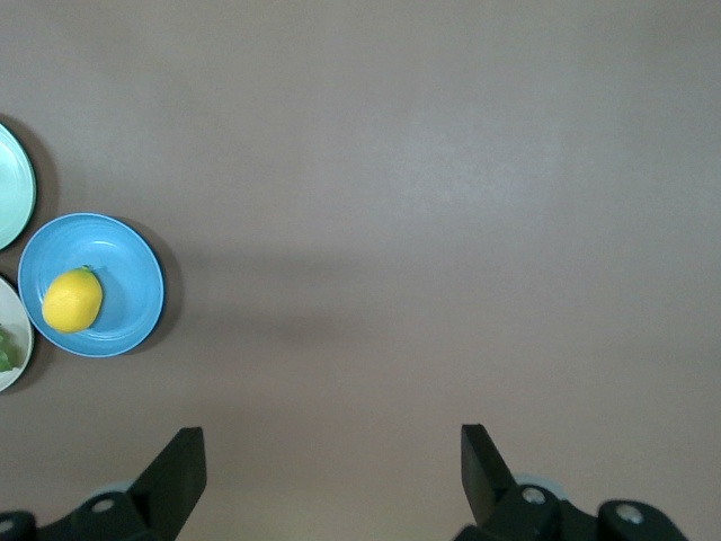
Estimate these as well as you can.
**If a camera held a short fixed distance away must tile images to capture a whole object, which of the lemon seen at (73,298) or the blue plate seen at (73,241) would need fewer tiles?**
the lemon

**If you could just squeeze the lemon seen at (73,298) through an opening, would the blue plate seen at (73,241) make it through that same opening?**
no

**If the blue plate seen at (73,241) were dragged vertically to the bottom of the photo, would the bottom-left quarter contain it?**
yes

